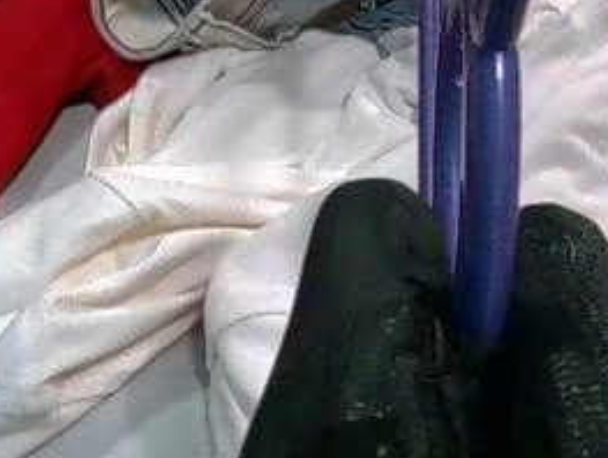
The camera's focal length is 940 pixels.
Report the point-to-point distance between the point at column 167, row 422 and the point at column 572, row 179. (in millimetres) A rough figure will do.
From the point at column 167, row 422 to the point at column 572, row 179 it is 133 mm.
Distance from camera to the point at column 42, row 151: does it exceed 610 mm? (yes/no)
No.
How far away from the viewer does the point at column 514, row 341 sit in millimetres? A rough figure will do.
The distance from the camera to the point at column 514, row 341 is 72 mm.
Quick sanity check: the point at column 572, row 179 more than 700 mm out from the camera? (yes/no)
No.
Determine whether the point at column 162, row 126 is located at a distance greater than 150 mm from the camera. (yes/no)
Yes.
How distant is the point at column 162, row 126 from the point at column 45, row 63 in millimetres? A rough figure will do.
distance from the point at column 45, row 63 to the point at column 162, row 126 is roughly 58 mm
